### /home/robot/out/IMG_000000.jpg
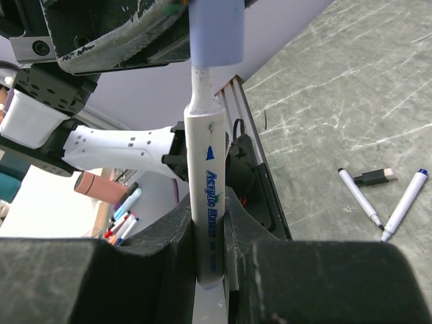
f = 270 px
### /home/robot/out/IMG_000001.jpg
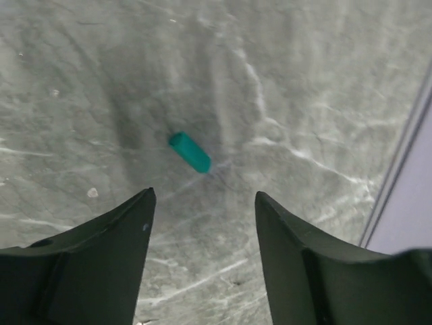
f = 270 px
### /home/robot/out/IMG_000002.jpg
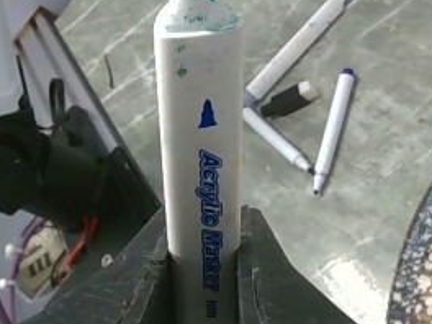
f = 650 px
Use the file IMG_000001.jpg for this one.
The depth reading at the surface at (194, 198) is 197 millimeters.
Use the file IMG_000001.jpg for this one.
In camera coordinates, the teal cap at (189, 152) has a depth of 165 millimeters.
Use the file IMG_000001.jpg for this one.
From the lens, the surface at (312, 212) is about 270 millimeters away.
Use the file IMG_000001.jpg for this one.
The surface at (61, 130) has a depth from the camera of 136 millimeters.
